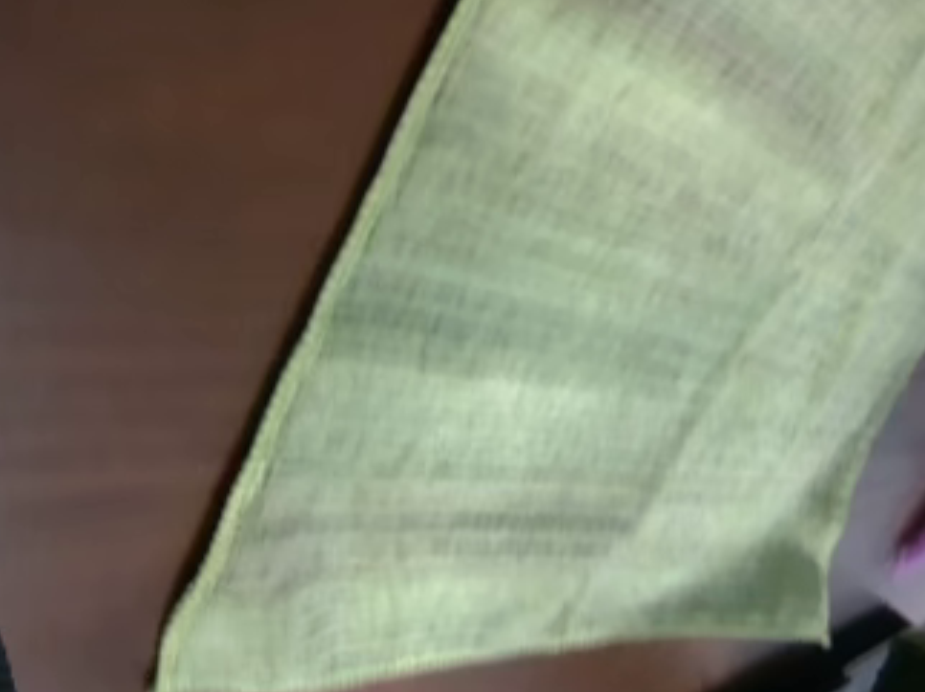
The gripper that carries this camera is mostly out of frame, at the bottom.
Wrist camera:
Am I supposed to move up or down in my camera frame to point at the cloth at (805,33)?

up

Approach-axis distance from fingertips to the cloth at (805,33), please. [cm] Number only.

16.6

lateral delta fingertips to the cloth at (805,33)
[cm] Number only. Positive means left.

-9.1

